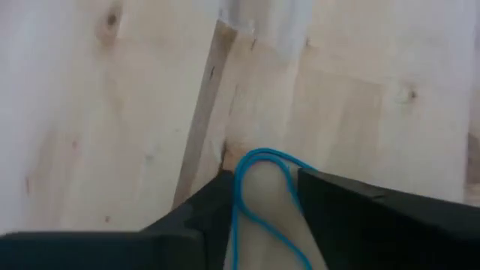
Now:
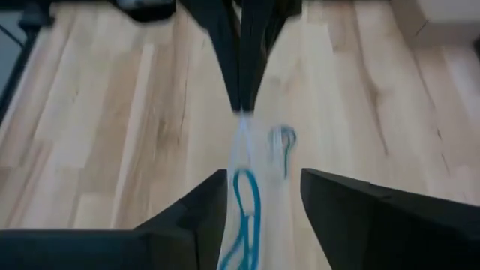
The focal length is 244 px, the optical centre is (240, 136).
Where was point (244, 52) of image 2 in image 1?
moved
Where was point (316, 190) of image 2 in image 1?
on the gripper
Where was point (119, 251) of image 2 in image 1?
on the gripper
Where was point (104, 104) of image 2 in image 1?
out of view
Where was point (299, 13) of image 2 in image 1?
moved
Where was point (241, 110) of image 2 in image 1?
moved
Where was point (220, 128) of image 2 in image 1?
out of view
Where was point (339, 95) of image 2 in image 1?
out of view
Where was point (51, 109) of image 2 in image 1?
out of view
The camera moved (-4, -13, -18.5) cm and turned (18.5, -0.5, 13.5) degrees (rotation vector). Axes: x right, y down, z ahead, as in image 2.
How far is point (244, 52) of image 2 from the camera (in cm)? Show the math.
In image 1: it moved, so can't triangulate
Depth by eye ≈ 13.3 cm
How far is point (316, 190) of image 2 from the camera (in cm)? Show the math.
In image 1: it moves with the camera, so can't triangulate
Depth by eye ≈ 8.6 cm
